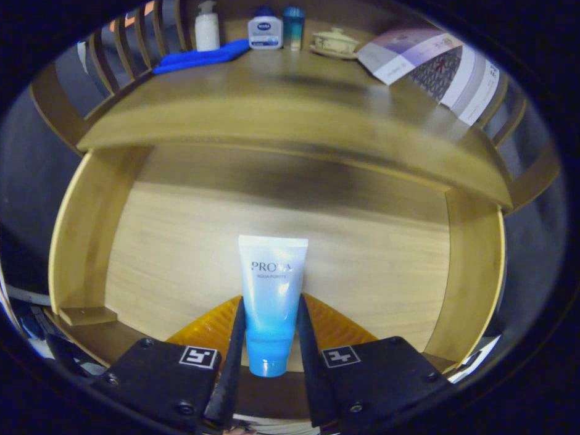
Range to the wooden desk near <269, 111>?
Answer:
13.7 cm
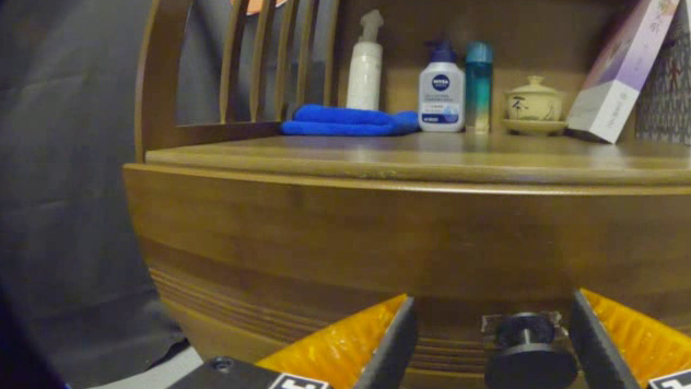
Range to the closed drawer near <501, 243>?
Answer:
13.2 cm
